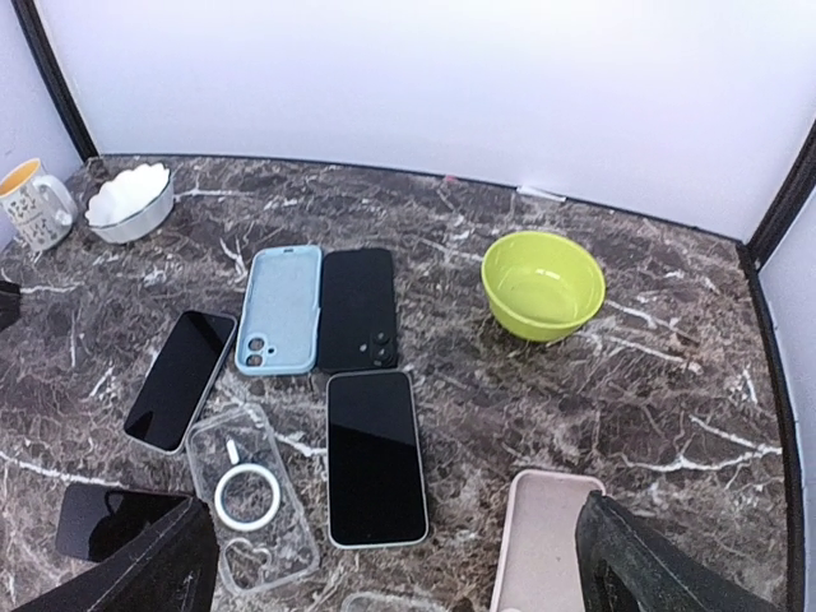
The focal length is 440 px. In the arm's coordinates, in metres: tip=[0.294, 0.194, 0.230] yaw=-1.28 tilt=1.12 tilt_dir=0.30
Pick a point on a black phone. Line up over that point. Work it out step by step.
Black phone: pixel (378, 506)
Spot straight below the gripper: (406, 579)
Offset right in the image ≈ -0.019 m
Offset up in the image ≈ 0.054 m
Image right, in the arm's axes = (cos(yaw), sin(yaw)) = (cos(-1.28), sin(-1.28)) = (0.287, -0.958)
Image up, in the arm's axes = (-sin(yaw), cos(yaw)) = (0.958, 0.287)
Move = offset right × image right + offset up × image up = -0.019 × (0.287, -0.958) + 0.054 × (0.958, 0.287) = (0.046, 0.034) m
Target = tip + move = (0.294, 0.194) + (0.046, 0.034) = (0.340, 0.228) m
Distance to move = √(0.046² + 0.034²) = 0.057 m
Lined up to begin with (within 0.02 m)? 0.057 ≥ 0.02, so no
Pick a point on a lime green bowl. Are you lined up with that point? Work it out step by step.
Lime green bowl: pixel (545, 287)
Spot straight below the gripper: (406, 579)
Offset right in the image ≈ 0.139 m
Offset up in the image ≈ 0.254 m
Image right, in the arm's axes = (cos(yaw), sin(yaw)) = (cos(-1.28), sin(-1.28)) = (0.287, -0.958)
Image up, in the arm's axes = (-sin(yaw), cos(yaw)) = (0.958, 0.287)
Move = offset right × image right + offset up × image up = 0.139 × (0.287, -0.958) + 0.254 × (0.958, 0.287) = (0.283, -0.060) m
Target = tip + move = (0.294, 0.194) + (0.283, -0.060) = (0.577, 0.134) m
Distance to move = √(0.283² + (-0.060)²) = 0.289 m
Lined up (within 0.02 m)? 0.289 ≥ 0.02, so no
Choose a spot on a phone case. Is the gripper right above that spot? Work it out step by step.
Phone case: pixel (282, 300)
Spot straight below the gripper: (406, 579)
Offset right in the image ≈ -0.120 m
Offset up in the image ≈ 0.252 m
Image right, in the arm's axes = (cos(yaw), sin(yaw)) = (cos(-1.28), sin(-1.28)) = (0.287, -0.958)
Image up, in the arm's axes = (-sin(yaw), cos(yaw)) = (0.958, 0.287)
Move = offset right × image right + offset up × image up = -0.120 × (0.287, -0.958) + 0.252 × (0.958, 0.287) = (0.207, 0.187) m
Target = tip + move = (0.294, 0.194) + (0.207, 0.187) = (0.501, 0.381) m
Distance to move = √(0.207² + 0.187²) = 0.279 m
Lined up (within 0.02 m)? 0.279 ≥ 0.02, so no
